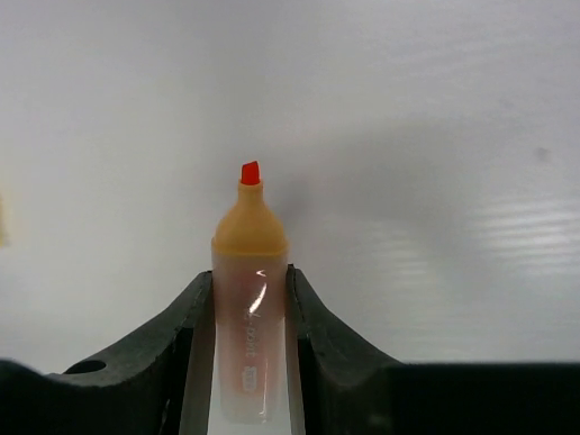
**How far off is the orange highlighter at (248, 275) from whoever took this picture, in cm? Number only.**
14.4

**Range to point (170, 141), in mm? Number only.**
198

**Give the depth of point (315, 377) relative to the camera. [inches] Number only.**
2.5

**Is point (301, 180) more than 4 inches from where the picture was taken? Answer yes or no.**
yes

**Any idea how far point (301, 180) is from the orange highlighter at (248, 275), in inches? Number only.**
2.4

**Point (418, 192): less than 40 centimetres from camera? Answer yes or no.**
yes

